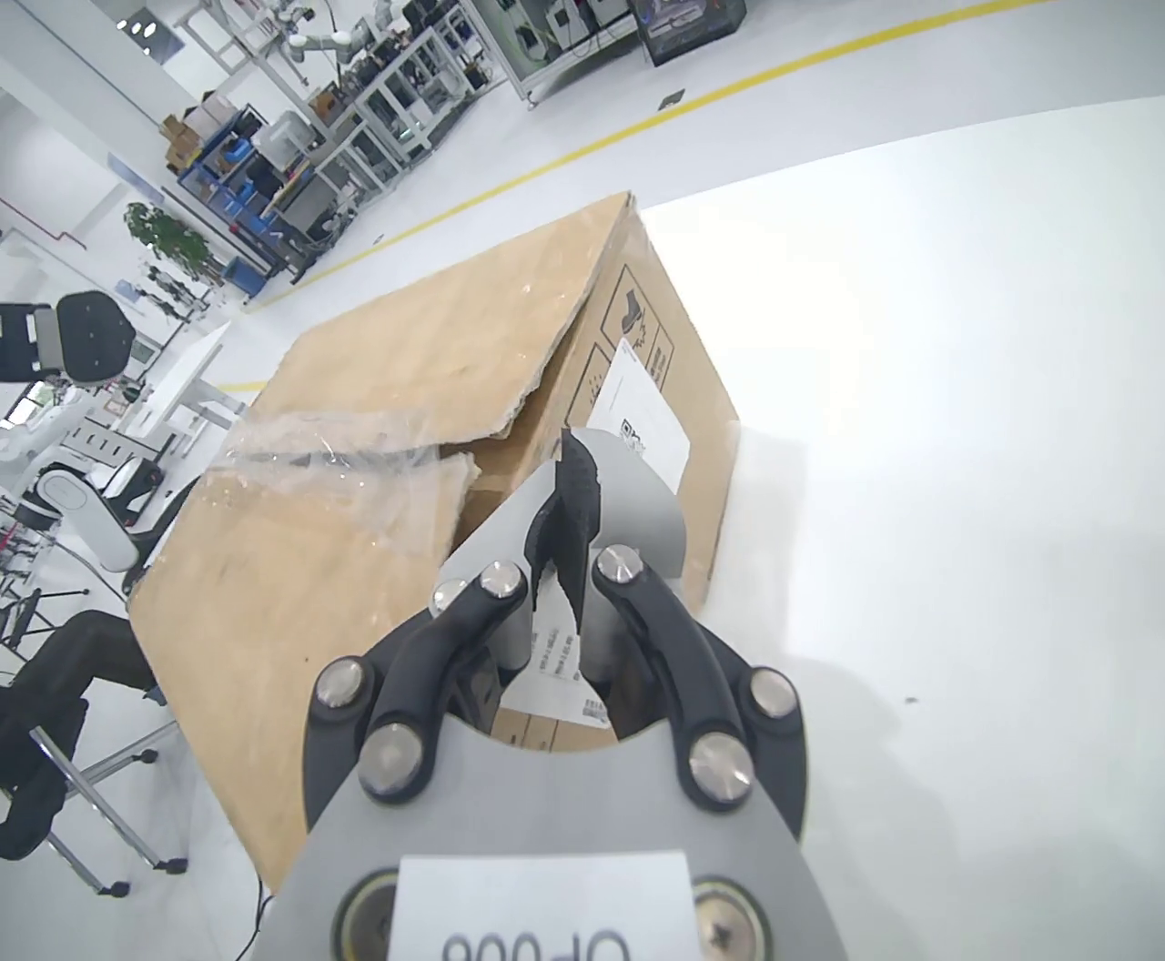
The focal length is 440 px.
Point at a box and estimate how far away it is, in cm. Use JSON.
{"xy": [515, 361], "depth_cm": 14.2}
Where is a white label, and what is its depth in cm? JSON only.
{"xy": [604, 905], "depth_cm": 4.4}
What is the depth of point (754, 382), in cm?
28.5
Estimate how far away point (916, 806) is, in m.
0.152
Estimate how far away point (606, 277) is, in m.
0.160
